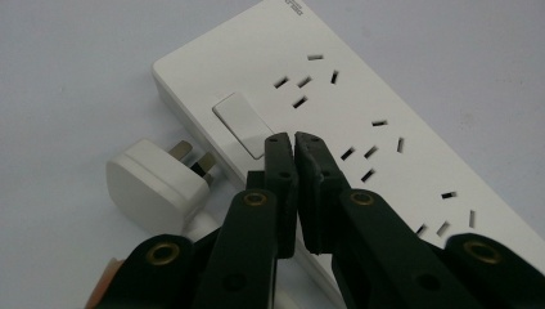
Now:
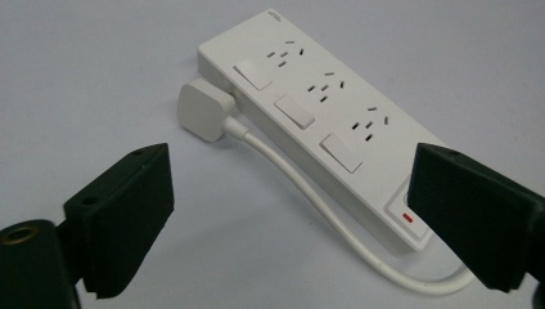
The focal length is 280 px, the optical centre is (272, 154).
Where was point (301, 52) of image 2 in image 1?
[334, 77]
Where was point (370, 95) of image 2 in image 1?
[447, 167]
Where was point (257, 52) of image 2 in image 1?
[258, 77]
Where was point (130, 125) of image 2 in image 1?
[34, 202]
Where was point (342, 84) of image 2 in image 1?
[401, 144]
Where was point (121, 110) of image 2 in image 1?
[21, 171]
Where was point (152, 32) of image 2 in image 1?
[88, 22]
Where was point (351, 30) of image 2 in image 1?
[410, 25]
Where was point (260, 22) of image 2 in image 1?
[266, 16]
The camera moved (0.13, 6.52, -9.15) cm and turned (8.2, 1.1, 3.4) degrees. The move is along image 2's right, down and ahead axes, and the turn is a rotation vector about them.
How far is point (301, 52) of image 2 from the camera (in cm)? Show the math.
In image 1: (334, 77)
Lens distortion: small
With the camera's turn undone = (334, 77) rotated by (-8.2, -1.1, -3.4) degrees = (323, 116)
Disparity in y = 116 − 52 = 64 px
Pixels from centre = 116 − 154 = -38 px
Depth = (focal length × move down − pixels from centre × move ahead) / disparity = (280 × 6.52 − (-38) × (-9.15)) / 64 = (1825.6 − 347.7) / 64 = 1477.9 / 64 = 23.1 cm
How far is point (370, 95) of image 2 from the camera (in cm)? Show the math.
In image 1: (447, 167)
Lens distortion: small
With the camera's turn undone = (447, 167) rotated by (-8.2, -1.1, -3.4) degrees = (444, 197)
Disparity in y = 197 − 95 = 102 px
Pixels from centre = 197 − 154 = 43 px
Depth = (focal length × move down − pixels from centre × move ahead) / disparity = (280 × 6.52 − 43 × (-9.15)) / 102 = (1825.6 − (-393.45)) / 102 = 2219.05 / 102 = 21.8 cm
